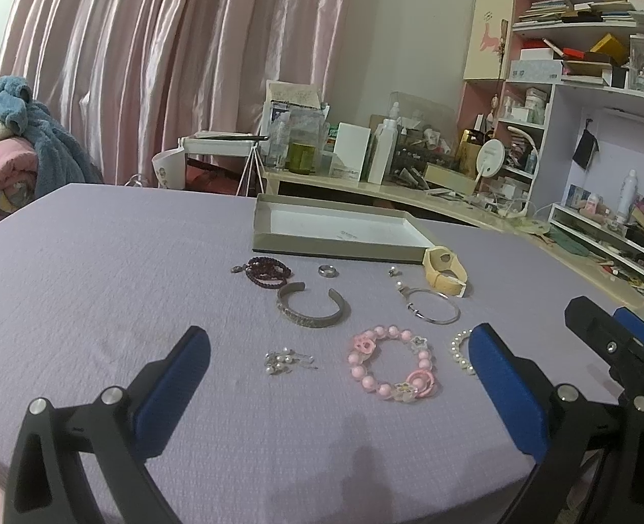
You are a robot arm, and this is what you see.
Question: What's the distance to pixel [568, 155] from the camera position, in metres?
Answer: Roughly 0.919 metres from the viewpoint.

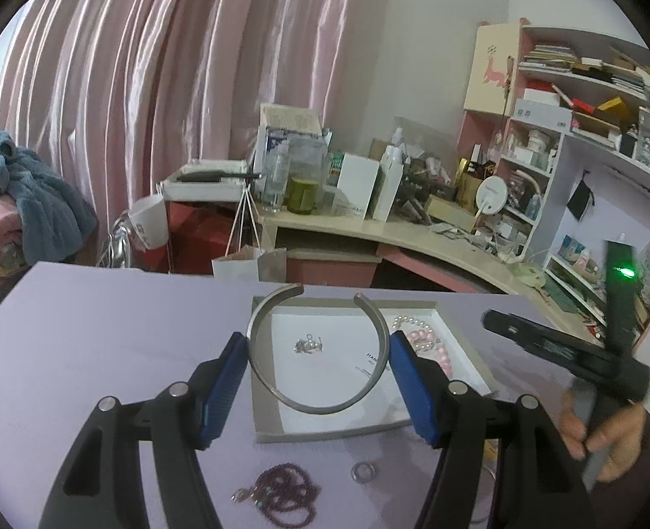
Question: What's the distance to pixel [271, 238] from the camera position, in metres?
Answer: Roughly 0.678 metres from the viewpoint.

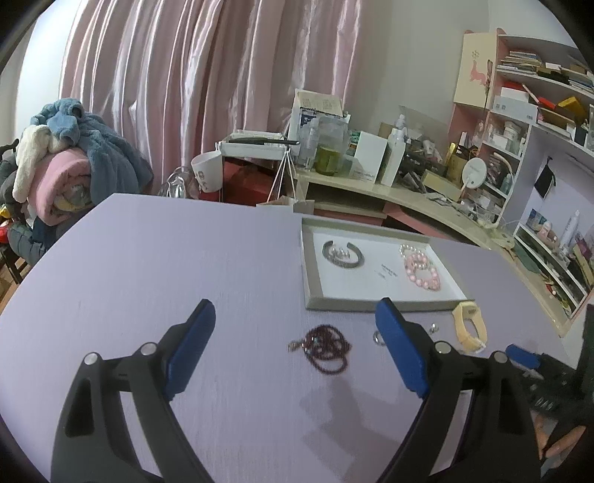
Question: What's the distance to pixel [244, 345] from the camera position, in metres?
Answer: Roughly 0.216 metres from the viewpoint.

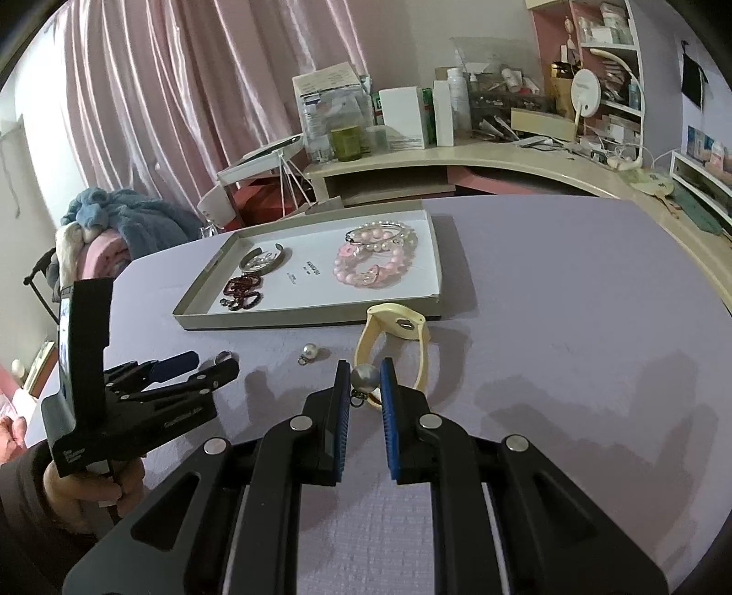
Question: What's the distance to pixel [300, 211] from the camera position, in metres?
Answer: Roughly 0.729 metres from the viewpoint.

